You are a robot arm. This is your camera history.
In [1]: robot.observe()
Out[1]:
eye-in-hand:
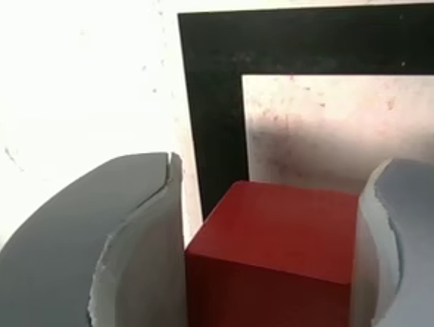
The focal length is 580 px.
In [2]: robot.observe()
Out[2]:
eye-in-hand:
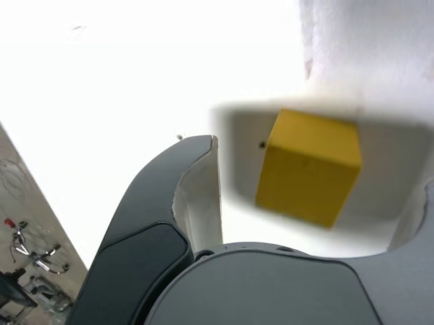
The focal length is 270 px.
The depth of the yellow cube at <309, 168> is 12 cm.
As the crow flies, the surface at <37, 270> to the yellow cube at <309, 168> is 355 cm.
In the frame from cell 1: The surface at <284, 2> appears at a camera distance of 16 cm.
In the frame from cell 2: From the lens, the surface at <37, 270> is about 284 cm away.
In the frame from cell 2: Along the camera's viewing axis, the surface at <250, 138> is 16 cm out.
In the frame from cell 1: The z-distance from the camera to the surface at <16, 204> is 23 cm.
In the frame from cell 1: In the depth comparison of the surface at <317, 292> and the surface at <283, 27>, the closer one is the surface at <317, 292>.
